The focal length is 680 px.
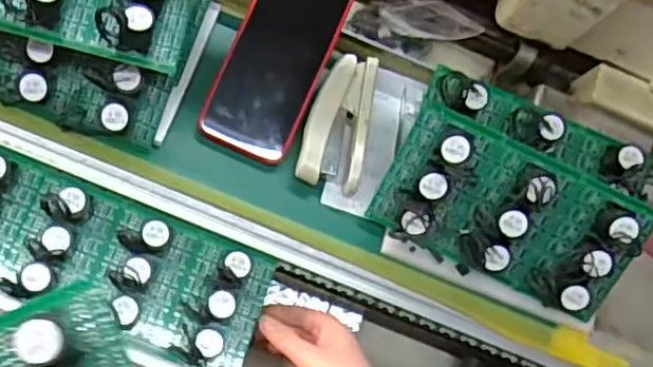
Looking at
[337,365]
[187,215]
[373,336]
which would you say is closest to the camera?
[337,365]

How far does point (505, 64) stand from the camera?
0.767 metres

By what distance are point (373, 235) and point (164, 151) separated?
0.187 metres

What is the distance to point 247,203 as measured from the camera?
21.76 inches

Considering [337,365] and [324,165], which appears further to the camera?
[324,165]

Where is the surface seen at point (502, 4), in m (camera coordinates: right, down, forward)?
(0.167, -0.173, 0.694)

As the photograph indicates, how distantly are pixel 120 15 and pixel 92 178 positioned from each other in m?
0.142

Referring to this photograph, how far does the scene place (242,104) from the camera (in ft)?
1.834

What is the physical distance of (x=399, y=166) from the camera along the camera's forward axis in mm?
559

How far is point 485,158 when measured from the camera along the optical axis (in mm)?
555

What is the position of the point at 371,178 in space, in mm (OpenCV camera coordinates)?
(37, -4, 596)

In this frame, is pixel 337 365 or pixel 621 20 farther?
pixel 621 20

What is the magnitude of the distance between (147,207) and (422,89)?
260 millimetres

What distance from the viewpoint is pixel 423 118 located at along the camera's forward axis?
1.811ft

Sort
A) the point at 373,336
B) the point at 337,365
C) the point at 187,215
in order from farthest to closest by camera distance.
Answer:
the point at 373,336
the point at 187,215
the point at 337,365

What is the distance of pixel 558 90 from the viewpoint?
29.28 inches

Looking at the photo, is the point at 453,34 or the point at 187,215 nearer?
the point at 187,215

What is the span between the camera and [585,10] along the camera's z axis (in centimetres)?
65.2

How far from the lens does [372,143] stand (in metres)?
0.607

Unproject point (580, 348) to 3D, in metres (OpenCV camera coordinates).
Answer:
(0.209, 0.138, 0.598)

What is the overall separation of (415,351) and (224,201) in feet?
0.852

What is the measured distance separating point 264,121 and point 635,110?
1.256ft

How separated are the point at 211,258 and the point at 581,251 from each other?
0.291 meters
